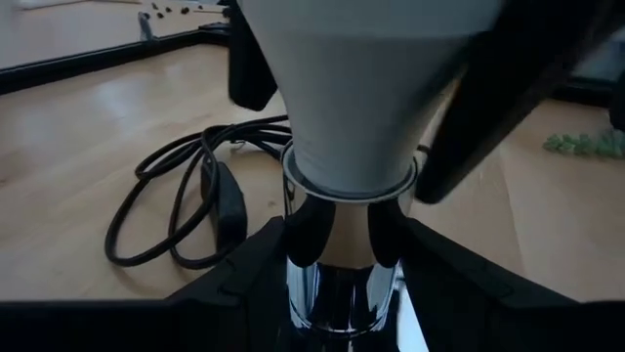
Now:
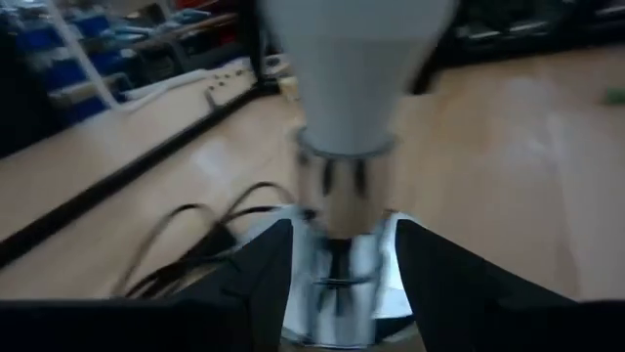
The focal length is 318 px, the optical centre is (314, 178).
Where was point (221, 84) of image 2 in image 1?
[159, 16]
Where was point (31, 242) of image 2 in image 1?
out of view
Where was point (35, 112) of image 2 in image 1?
out of view
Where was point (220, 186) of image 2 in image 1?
[135, 130]
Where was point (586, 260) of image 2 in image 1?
hidden
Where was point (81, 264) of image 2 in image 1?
out of view
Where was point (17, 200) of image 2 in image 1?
out of view
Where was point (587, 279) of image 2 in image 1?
hidden
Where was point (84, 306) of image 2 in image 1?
on the gripper
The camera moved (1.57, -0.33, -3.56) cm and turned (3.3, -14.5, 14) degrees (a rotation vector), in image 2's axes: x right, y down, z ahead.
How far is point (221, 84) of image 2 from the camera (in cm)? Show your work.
Match in image 1: (159, 16)
Lens distortion: small
Without the rotation = (159, 16) rotated by (-3.3, 14.5, -14) degrees = (224, 80)
Parallax in y = 80 - 84 = -4 px, too small to triangulate
Estimated depth ≈ 86.1 cm
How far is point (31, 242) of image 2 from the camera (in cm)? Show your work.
Match in image 1: out of view, so can't triangulate
Estimated depth ≈ 34.5 cm
